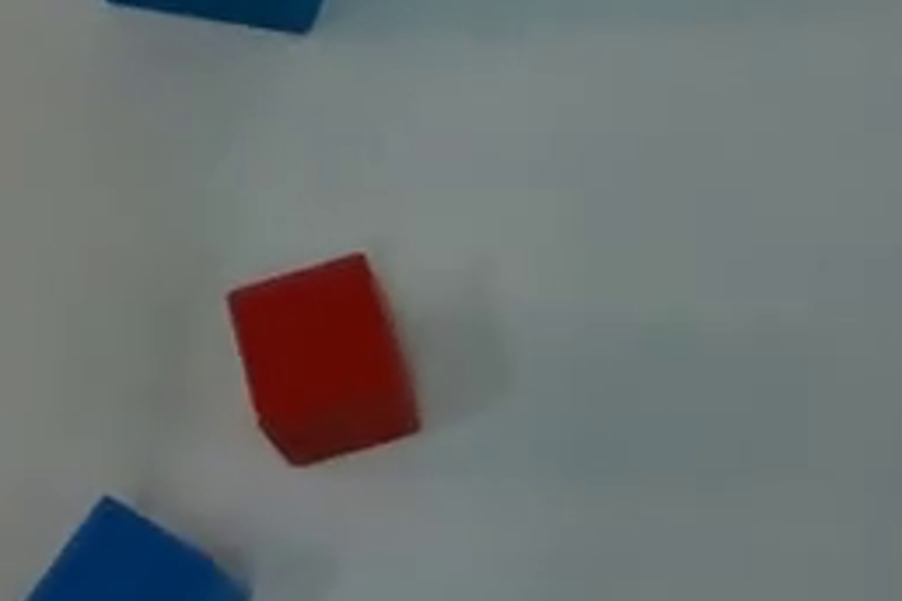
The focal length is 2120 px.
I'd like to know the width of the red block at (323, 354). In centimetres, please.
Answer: 3.1 cm or so.
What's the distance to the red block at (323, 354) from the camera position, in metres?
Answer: Its depth is about 0.422 m.
